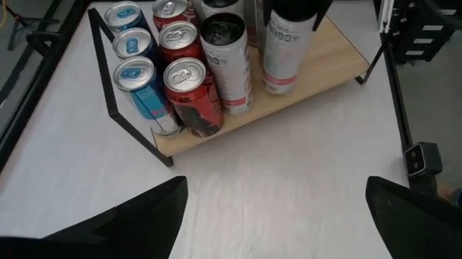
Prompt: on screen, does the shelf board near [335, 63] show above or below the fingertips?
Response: above

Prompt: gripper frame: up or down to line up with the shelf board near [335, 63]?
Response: up

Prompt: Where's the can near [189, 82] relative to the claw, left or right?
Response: left

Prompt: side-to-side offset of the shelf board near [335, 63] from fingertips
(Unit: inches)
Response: right 5.6 inches

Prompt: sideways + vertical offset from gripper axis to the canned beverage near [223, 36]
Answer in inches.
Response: left 1.7 inches, up 2.8 inches

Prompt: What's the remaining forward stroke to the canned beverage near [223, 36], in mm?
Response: 223 millimetres

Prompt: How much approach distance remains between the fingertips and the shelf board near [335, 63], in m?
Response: 0.389 metres

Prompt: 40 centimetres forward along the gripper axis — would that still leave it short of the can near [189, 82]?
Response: nope

